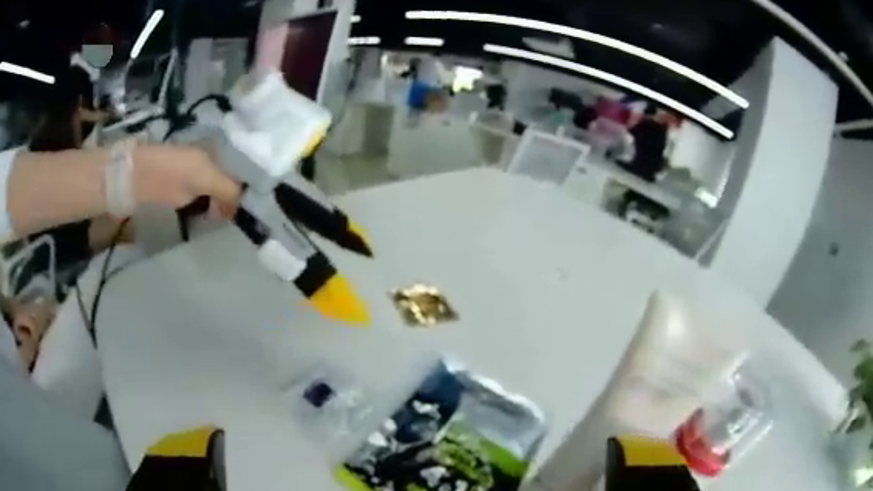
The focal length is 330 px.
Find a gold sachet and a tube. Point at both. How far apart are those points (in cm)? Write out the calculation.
Gold sachet: pixel (425, 306), depth ≈ 37.9 cm
Tube: pixel (651, 383), depth ≈ 11.8 cm
Offset across the image ≈ 9.9 cm
Depth offset = 37.9 - 11.8 = 26.1 cm
Straight-line distance = √(offset across the image² + depth offset²) = √(9.9² + 26.1²) = 27.9 cm
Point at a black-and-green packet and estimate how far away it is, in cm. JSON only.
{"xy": [456, 457], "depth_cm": 22.4}
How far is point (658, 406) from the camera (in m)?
0.117
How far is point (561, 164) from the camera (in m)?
1.727
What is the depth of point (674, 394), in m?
0.112
